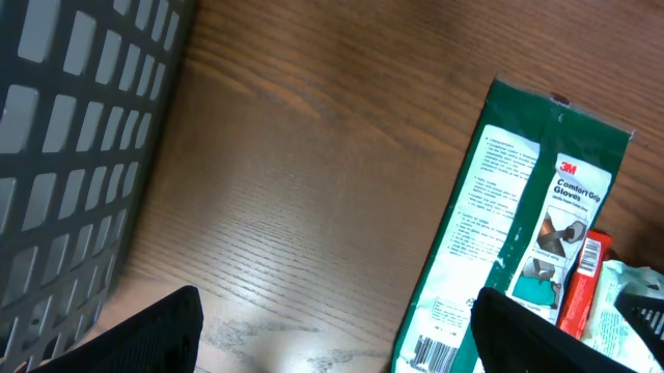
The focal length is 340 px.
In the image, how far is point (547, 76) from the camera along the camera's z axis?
296 mm

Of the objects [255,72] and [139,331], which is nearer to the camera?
[139,331]

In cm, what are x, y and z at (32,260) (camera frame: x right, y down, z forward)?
(-14.4, 3.5, 15.9)

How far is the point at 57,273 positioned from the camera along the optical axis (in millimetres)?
183

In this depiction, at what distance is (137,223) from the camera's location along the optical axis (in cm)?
29.4

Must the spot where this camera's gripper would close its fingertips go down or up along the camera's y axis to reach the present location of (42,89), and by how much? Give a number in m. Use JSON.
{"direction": "up", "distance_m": 0.072}

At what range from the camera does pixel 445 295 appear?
0.299m

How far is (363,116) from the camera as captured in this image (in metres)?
0.293

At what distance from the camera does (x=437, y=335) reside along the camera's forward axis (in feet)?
0.986

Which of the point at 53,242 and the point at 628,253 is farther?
the point at 628,253

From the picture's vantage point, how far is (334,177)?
11.68 inches

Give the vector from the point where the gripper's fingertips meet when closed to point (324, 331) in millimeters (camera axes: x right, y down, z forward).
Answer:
(-9, 99, 214)

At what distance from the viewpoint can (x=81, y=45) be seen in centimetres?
14.5

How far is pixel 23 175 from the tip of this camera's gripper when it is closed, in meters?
0.138

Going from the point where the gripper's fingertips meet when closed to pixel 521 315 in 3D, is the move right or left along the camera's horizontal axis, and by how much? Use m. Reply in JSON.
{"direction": "right", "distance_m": 0.043}

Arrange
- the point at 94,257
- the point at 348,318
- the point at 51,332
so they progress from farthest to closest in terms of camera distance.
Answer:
the point at 348,318, the point at 94,257, the point at 51,332

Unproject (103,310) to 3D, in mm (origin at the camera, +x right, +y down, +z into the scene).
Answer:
(-208, 111, 299)

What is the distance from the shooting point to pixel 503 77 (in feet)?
0.966

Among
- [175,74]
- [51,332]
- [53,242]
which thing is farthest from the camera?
[175,74]

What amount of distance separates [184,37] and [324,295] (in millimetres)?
249

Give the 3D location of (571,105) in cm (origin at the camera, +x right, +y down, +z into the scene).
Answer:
(21.0, -7.3, 29.7)

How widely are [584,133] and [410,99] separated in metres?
0.159

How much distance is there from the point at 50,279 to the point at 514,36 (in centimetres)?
37.5

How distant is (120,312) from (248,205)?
0.152 meters

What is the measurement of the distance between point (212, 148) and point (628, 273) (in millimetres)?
385

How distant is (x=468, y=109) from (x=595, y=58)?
123 mm
